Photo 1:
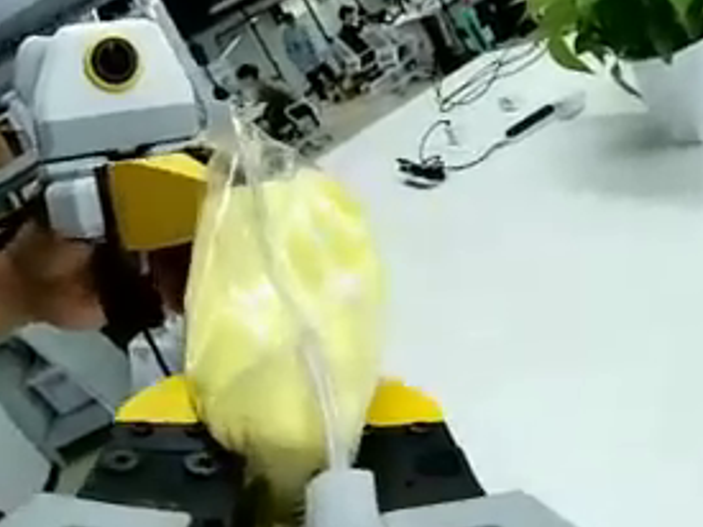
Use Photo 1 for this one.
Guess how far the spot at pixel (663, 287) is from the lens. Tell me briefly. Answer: Somewhere near 438 millimetres.
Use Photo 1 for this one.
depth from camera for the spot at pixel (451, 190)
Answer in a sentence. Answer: I'd estimate 911 millimetres.
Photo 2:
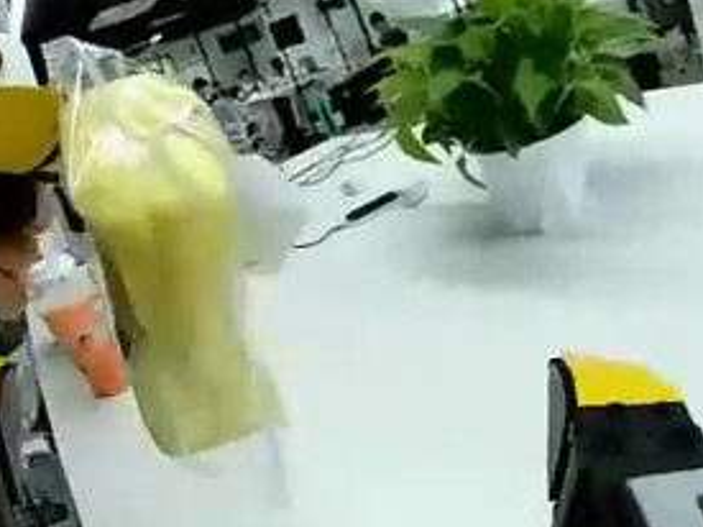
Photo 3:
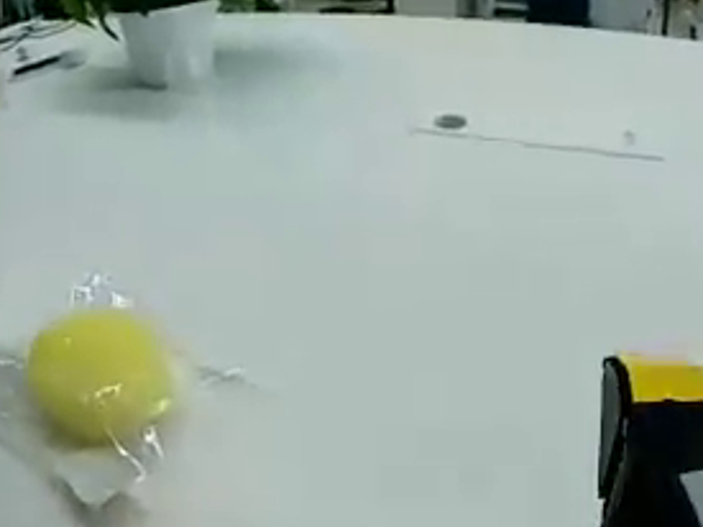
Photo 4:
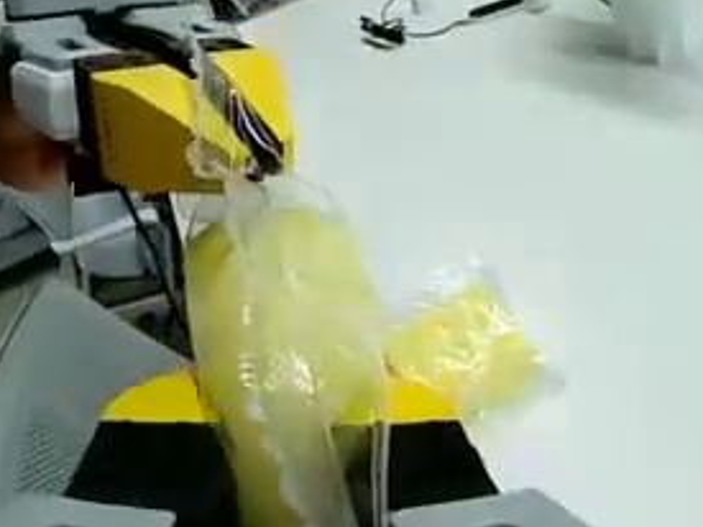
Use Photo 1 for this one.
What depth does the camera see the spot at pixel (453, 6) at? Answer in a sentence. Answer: It's roughly 4813 millimetres from the lens.
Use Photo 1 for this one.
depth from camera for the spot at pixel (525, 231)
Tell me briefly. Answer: Approximately 664 millimetres.
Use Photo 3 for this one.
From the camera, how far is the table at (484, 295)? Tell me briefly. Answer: 370 millimetres.
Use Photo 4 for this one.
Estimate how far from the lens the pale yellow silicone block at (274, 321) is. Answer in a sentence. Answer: I'd estimate 94 millimetres.
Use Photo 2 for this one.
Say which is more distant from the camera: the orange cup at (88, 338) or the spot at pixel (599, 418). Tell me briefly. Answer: The orange cup at (88, 338), by depth.
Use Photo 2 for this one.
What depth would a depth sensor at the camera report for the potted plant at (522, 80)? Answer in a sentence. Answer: It's about 533 millimetres away.
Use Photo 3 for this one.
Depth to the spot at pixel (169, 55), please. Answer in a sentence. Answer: It's roughly 730 millimetres from the lens.
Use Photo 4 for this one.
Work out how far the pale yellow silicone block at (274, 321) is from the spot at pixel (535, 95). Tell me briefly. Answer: 650 millimetres or so.
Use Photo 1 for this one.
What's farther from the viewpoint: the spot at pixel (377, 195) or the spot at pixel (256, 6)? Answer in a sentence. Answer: The spot at pixel (256, 6) is more distant.
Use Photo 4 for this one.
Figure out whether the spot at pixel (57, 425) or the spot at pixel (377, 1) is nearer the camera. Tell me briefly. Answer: Closer: the spot at pixel (57, 425)
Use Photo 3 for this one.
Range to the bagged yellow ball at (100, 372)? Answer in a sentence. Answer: It's about 261 millimetres away.
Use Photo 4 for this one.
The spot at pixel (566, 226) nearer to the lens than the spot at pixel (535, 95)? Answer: Yes.
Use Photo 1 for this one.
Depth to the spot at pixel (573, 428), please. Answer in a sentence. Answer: It's roughly 374 millimetres from the lens.
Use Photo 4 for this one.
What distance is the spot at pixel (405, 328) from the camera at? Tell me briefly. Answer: 372 millimetres or so.
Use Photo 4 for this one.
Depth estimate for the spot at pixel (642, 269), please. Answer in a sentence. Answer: It's about 388 millimetres away.
